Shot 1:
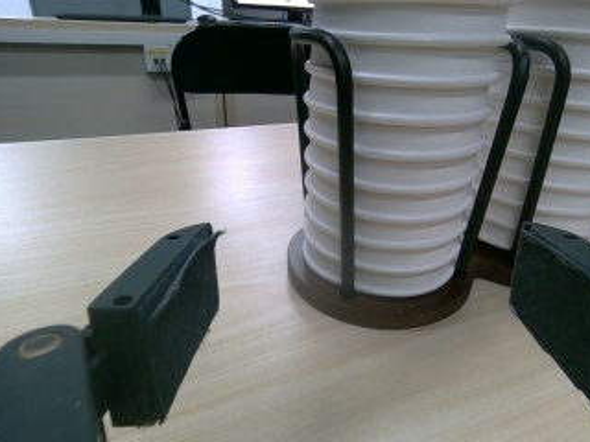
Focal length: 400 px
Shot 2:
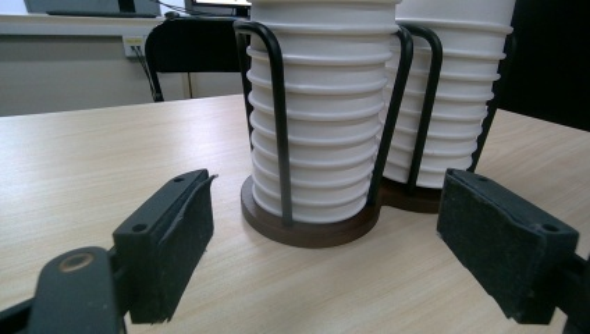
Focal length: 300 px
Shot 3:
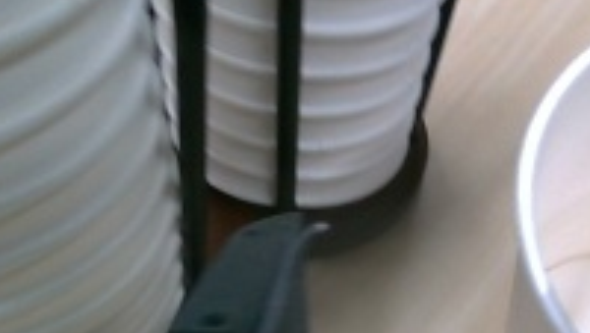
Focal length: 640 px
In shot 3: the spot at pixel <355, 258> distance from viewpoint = 22.4 centimetres
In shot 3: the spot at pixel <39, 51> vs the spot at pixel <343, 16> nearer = the spot at pixel <39, 51>
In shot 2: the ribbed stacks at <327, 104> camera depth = 16.2 centimetres
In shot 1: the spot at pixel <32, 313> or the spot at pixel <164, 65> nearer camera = the spot at pixel <32, 313>
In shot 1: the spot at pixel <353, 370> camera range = 16.9 centimetres
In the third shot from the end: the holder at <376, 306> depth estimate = 19.1 centimetres
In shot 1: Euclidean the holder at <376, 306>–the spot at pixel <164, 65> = 142.9 centimetres
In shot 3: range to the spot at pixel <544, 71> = 30.0 centimetres
